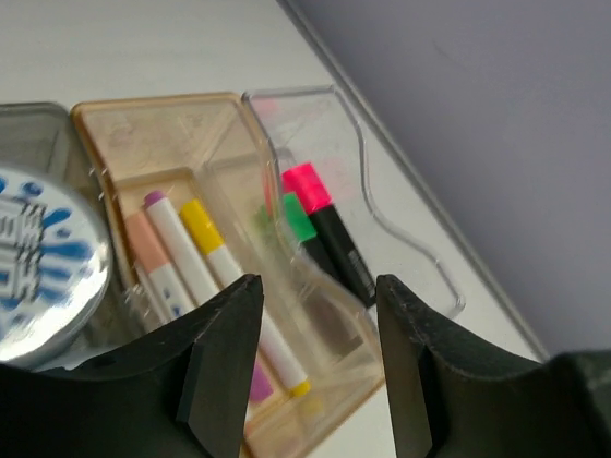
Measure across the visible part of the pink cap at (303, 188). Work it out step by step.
Real size ≈ 3.2 cm
Edges: (293, 168), (315, 209)
Size in the image = √((315 − 293)² + (209 − 168)²) = 47 px
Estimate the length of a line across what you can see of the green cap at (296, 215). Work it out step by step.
Real size ≈ 3.2 cm
Edges: (286, 194), (308, 239)
Size in the image = √((308 − 286)² + (239 − 194)²) = 50 px
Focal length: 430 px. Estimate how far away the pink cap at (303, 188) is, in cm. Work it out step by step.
Distance = focal length × real size / size in the image = 430 × 3.2 / 47 = 29.3 cm
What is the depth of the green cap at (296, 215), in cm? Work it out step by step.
Distance = focal length × real size / size in the image = 430 × 3.2 / 50 = 27.5 cm
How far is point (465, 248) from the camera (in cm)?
42.5
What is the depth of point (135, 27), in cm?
27.9
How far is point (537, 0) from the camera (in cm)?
33.2
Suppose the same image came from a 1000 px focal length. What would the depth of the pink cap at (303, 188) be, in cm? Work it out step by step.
Distance = focal length × real size / size in the image = 1000 × 3.2 / 47 = 68.1 cm
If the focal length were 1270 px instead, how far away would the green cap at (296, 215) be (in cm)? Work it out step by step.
Distance = focal length × real size / size in the image = 1270 × 3.2 / 50 = 81.3 cm
